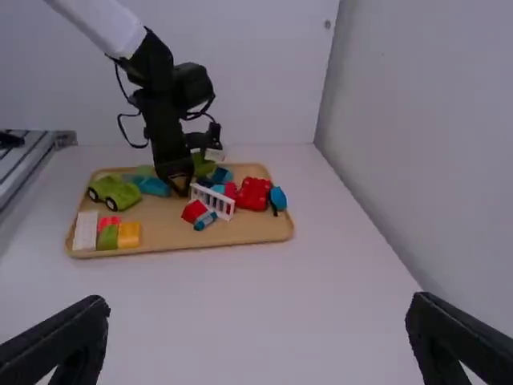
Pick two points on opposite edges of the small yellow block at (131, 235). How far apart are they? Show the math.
Physical size ≈ 3.3 cm
Edge pixels: (118, 235), (139, 235)
Size in the image = 139 - 118 = 21 px
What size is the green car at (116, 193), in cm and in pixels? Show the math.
Physical size ≈ 9.3 cm
Edge pixels: (93, 181), (135, 203)
Size in the image = sqrt((135 - 93)^2 + (203 - 181)^2) = 47 px
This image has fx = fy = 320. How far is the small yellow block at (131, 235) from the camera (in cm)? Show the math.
Distance from the camera = focal length * physical size / size in the image = 320 * 3.3 / 21 = 50.3 cm
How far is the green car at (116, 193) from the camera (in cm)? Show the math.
Distance from the camera = focal length * physical size / size in the image = 320 * 9.3 / 47 = 63.3 cm
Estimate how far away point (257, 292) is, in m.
0.457
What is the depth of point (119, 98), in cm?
74.3
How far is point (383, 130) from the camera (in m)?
0.618
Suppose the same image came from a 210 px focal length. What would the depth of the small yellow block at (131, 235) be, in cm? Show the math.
Distance from the camera = focal length * physical size / size in the image = 210 * 3.3 / 21 = 33.0 cm
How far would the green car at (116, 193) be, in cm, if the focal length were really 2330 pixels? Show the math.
Distance from the camera = focal length * physical size / size in the image = 2330 * 9.3 / 47 = 461.0 cm
